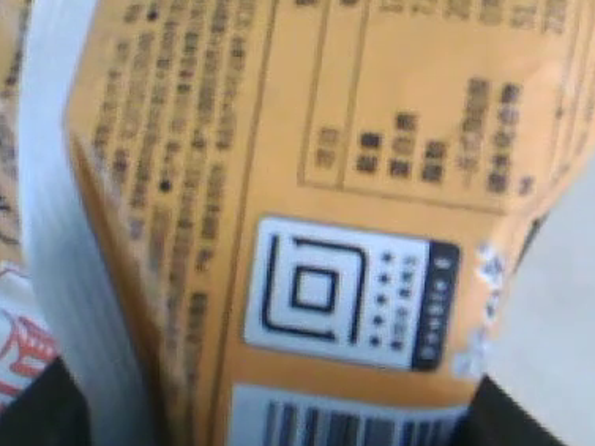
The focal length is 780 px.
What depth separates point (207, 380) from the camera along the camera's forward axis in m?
0.08

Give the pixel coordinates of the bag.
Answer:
[288,66]

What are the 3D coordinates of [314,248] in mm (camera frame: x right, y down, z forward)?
(2, 2, 72)

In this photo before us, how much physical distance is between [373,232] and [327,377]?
14 millimetres

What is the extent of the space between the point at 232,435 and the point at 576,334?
27.5 cm

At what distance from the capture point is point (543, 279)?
326 mm

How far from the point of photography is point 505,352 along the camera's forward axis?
327mm

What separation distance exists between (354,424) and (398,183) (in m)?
0.02

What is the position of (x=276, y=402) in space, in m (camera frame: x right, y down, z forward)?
(-0.002, 0.017, 0.074)

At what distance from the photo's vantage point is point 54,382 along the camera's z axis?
8.6cm

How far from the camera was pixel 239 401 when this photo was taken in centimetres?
7.5

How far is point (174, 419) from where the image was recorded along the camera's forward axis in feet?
0.26

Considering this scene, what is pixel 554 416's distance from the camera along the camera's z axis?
0.32 metres

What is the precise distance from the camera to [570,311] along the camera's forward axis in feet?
1.06
